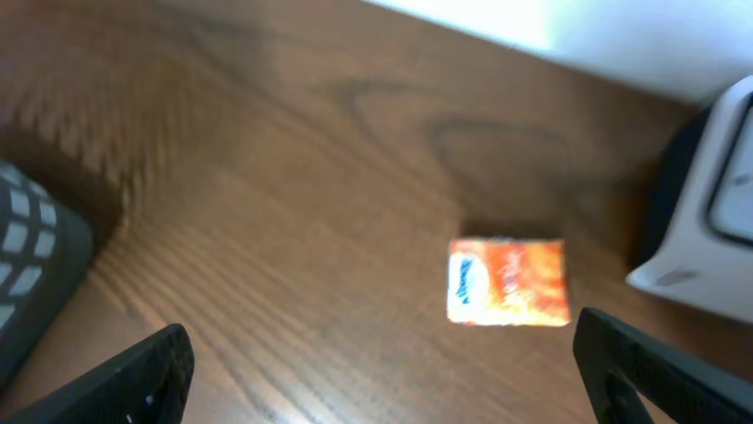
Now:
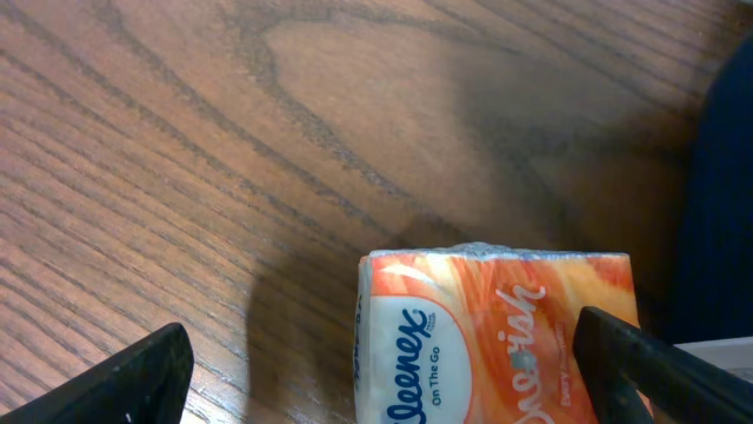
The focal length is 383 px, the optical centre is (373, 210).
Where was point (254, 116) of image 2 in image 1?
[435, 176]
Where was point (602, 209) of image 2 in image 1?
[608, 217]
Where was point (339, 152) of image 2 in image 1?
[476, 192]
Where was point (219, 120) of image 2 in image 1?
[419, 179]
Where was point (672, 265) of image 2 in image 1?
[645, 244]
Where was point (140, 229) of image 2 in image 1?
[389, 227]
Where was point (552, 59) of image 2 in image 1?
[582, 142]
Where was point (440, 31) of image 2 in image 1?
[522, 131]
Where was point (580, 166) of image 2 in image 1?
[597, 196]
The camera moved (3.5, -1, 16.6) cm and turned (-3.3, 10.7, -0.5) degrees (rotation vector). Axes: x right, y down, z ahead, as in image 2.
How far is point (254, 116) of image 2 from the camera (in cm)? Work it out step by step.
Same point in image 1: (435, 176)
Lens distortion: small
Corrected for the turn = (435, 176) rotated by (3.3, -10.7, 0.5) degrees = (363, 154)
Shift in x = 363 - 254 = 109 px
Pixels from centre = 363 - 373 = -10 px
Depth = (focal length * move right - pixels from centre * move ahead) / shift = (383 * 3.5 - (-10) * 16.6) / 109 = (1340.5 - (-166)) / 109 = 1506.5 / 109 = 13.8 cm
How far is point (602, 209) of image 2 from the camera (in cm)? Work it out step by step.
Same point in image 1: (608, 217)
Lens distortion: small
Corrected for the turn = (608, 217) rotated by (3.3, -10.7, 0.5) degrees = (519, 197)
Shift in x = 519 - 602 = -83 px
Pixels from centre = 519 - 373 = 146 px
Depth = (focal length * move right - pixels from centre * move ahead) / shift = (383 * 3.5 - 146 * 16.6) / (-83) = (1340.5 - 2423.6) / (-83) = -1083.1 / (-83) = 13.0 cm
